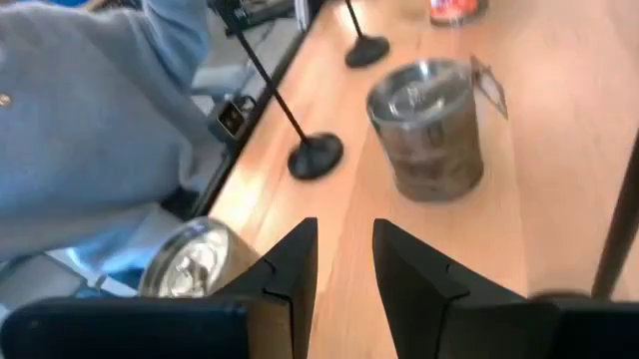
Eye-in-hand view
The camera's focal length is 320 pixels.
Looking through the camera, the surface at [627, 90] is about 263 millimetres away.
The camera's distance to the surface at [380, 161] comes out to 331 millimetres.
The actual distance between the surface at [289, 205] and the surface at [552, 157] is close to 240 millimetres.
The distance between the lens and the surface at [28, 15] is 553 millimetres.
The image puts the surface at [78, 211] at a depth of 700 millimetres.
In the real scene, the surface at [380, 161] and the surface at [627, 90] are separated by 208 millimetres, point to point.
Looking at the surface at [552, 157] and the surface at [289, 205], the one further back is the surface at [289, 205].
